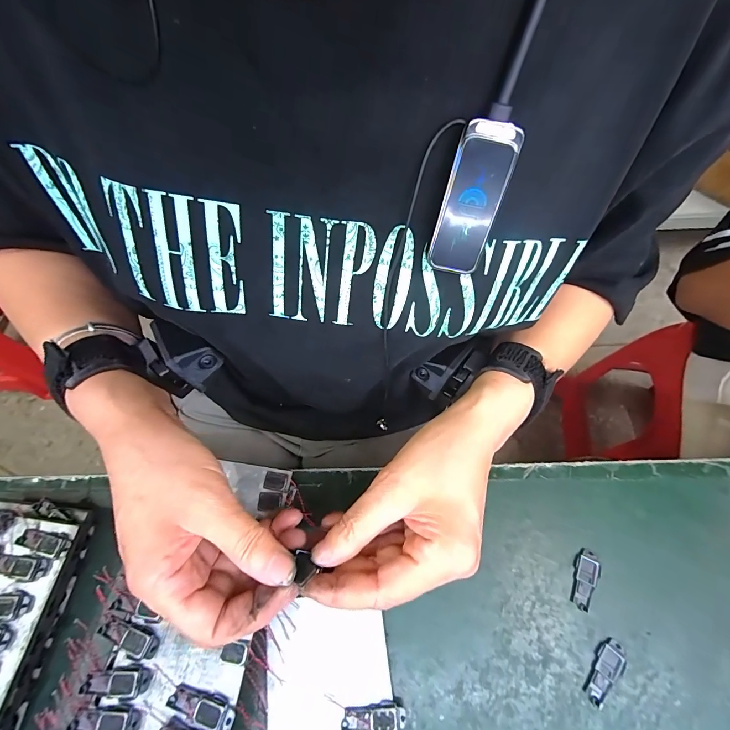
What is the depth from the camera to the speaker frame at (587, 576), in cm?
26.6
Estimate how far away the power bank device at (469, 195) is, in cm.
17.1
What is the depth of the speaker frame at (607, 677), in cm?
24.2
